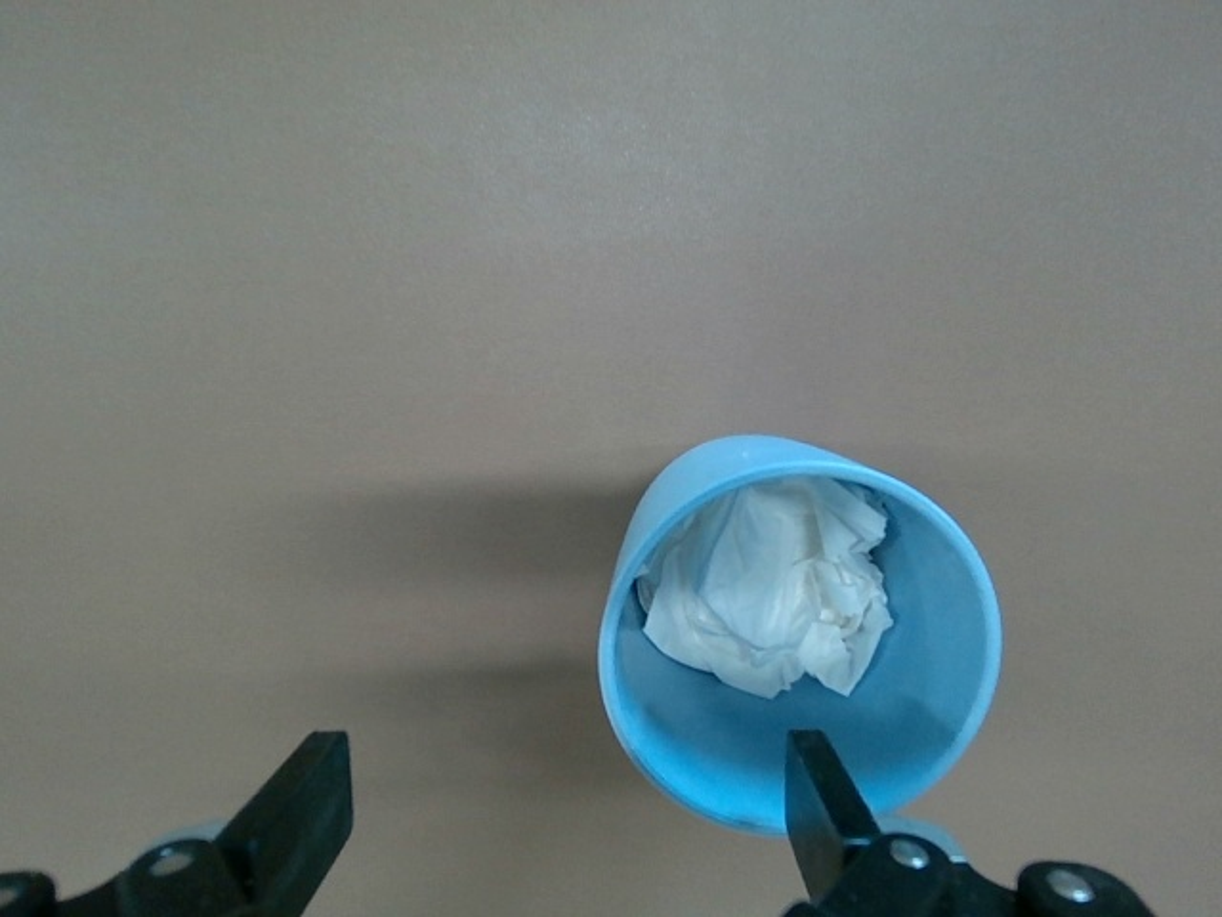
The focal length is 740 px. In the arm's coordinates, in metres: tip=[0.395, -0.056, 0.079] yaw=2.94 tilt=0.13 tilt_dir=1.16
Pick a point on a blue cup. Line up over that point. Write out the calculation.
Blue cup: pixel (707, 740)
Where the gripper would land: (593, 596)
Gap right in the image ≈ 0.031 m
Gap up in the image ≈ -0.008 m
Image right, in the arm's axes = (cos(yaw), sin(yaw)) = (cos(2.94), sin(2.94)) = (-0.980, 0.200)
Image up, in the arm's axes = (-sin(yaw), cos(yaw)) = (-0.200, -0.980)
Move = gap right × image right + gap up × image up = 0.031 × (-0.980, 0.200) + (-0.008) × (-0.200, -0.980) = (-0.029, 0.014) m
Target = tip + move = (0.395, -0.056) + (-0.029, 0.014) = (0.366, -0.042) m
Distance to move = √((-0.029)² + 0.014²) = 0.032 m
Lined up before the move (within 0.02 m)? 0.032 ≥ 0.02, so no
